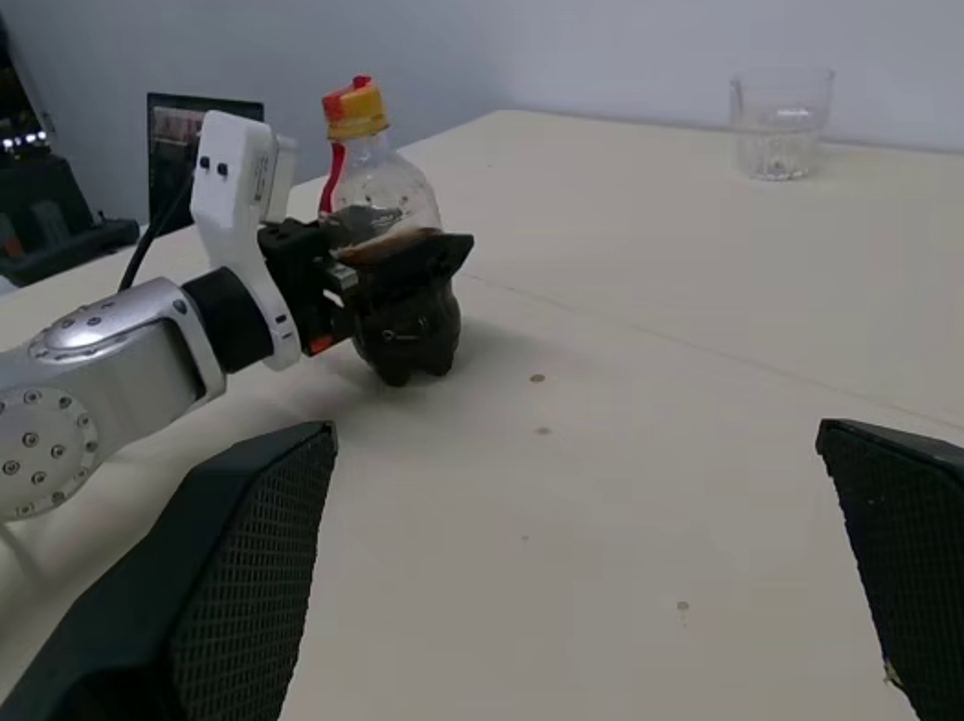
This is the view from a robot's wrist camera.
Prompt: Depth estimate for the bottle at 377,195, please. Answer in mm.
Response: approx. 367 millimeters

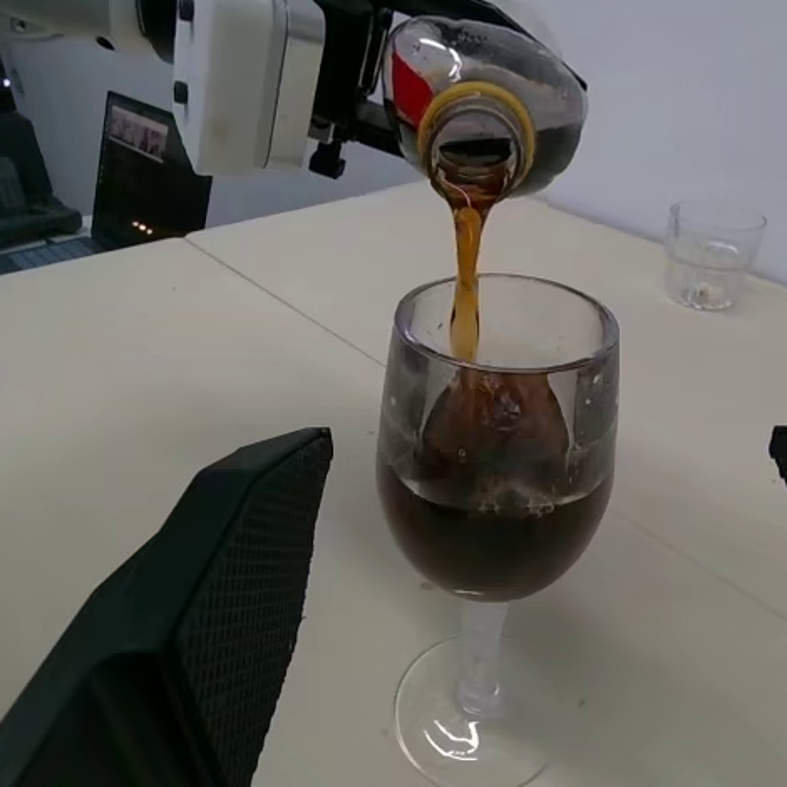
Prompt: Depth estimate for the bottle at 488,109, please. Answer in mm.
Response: approx. 146 millimeters

